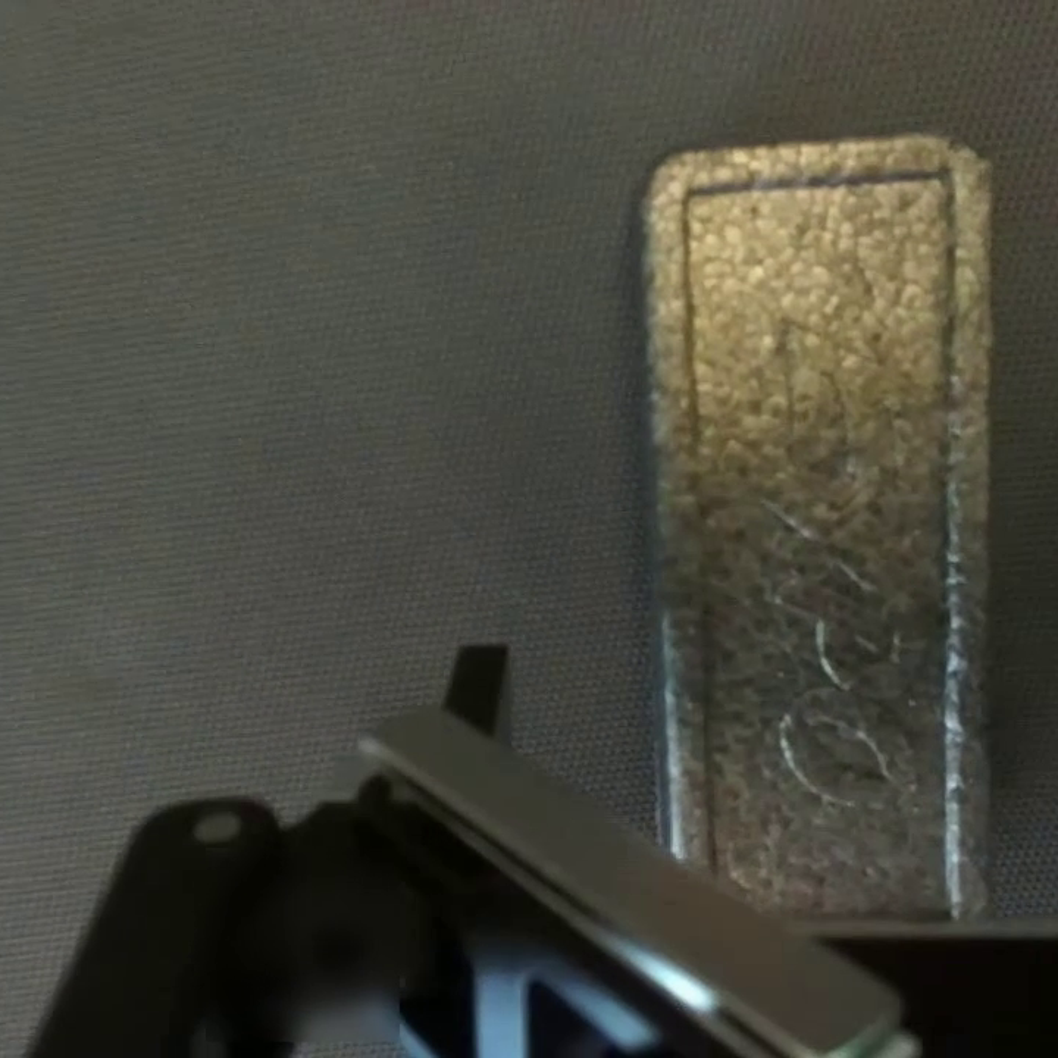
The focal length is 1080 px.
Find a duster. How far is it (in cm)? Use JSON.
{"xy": [822, 440], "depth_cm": 16.1}
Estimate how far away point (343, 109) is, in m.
0.17
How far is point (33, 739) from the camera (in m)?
0.19
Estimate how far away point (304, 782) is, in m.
0.19
